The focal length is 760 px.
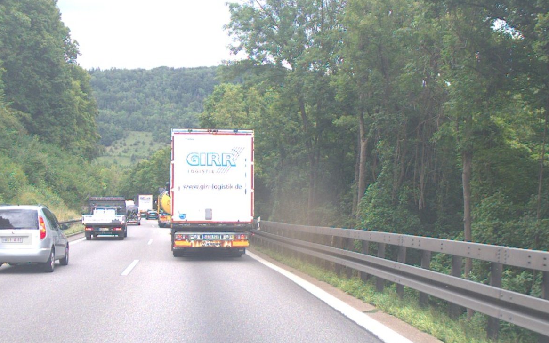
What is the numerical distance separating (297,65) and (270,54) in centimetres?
951

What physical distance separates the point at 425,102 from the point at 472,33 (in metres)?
6.35

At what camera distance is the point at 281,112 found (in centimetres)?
4865

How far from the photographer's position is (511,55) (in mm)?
21187

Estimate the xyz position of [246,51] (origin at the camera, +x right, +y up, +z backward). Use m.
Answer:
(-1.64, 6.68, -44.84)

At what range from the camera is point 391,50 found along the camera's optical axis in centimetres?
3138

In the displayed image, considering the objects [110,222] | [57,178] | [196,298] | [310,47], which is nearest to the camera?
[196,298]

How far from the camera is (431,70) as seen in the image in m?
26.9

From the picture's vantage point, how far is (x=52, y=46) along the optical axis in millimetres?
77353

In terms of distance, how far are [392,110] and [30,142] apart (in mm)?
51612

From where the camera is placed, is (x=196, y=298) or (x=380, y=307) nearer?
(x=380, y=307)

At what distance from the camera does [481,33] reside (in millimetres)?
22281

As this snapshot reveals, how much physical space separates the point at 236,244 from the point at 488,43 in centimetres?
898

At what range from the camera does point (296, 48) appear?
136ft

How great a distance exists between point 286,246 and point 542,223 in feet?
37.8

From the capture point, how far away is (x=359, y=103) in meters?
32.9

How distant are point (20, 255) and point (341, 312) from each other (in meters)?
8.56

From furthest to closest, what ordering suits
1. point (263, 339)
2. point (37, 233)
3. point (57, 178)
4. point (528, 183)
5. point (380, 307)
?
point (57, 178) > point (528, 183) > point (37, 233) > point (380, 307) > point (263, 339)

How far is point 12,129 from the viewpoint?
70893mm

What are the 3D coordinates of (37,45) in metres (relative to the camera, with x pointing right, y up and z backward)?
(-24.15, 12.24, -76.66)

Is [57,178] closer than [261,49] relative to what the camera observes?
No

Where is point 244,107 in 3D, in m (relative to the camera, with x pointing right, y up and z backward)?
(-3.15, 6.25, -78.45)

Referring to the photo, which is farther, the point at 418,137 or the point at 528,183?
the point at 418,137
